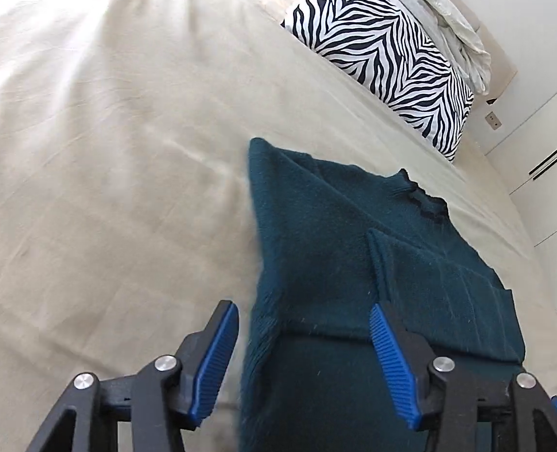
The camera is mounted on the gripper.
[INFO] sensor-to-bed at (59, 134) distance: 13.8 cm.
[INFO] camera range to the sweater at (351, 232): 25.3 cm.
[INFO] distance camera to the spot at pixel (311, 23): 55.3 cm.
